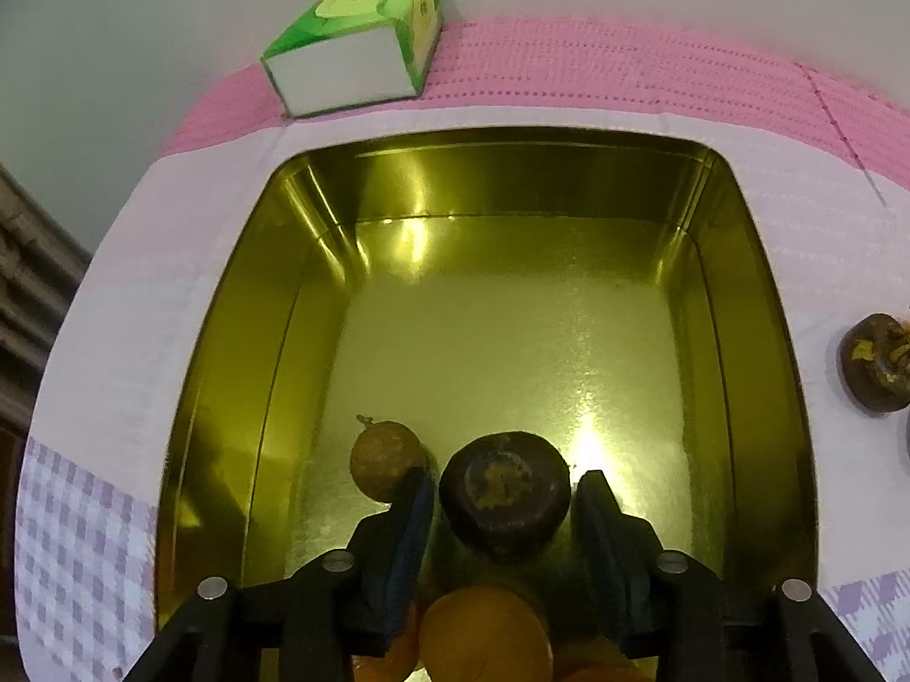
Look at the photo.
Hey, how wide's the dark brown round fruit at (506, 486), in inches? about 1.4 inches
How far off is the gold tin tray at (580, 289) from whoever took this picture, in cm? about 16.4 centimetres
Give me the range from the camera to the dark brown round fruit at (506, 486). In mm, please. about 114 millimetres
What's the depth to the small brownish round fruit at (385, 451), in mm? about 124 millimetres
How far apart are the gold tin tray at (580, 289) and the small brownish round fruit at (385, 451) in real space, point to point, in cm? about 9.4 centimetres
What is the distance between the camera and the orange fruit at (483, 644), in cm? about 9.2 centimetres
